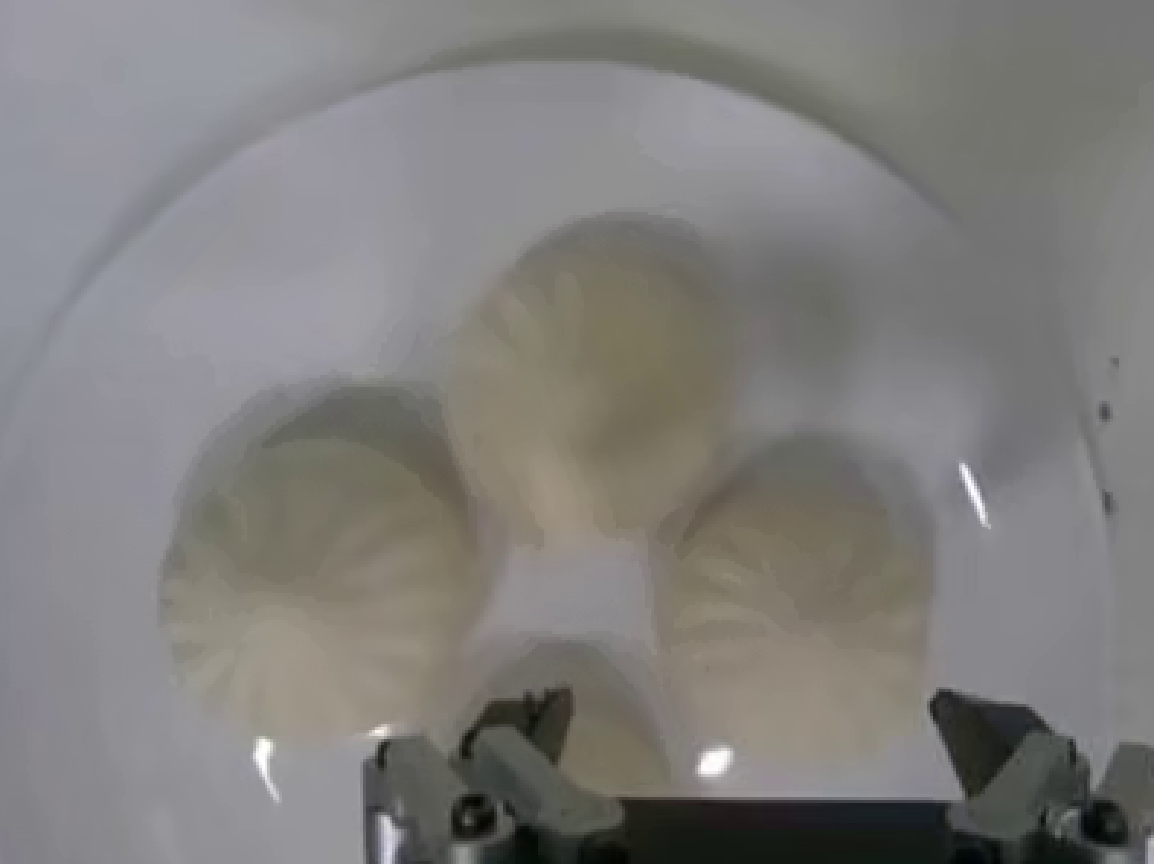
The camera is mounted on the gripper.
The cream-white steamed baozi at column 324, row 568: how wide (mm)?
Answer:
76 mm
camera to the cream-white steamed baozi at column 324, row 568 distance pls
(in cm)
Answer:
24.7 cm
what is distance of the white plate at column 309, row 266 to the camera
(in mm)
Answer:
263 mm
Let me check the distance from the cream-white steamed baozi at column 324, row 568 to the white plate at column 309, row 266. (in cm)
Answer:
8.4 cm
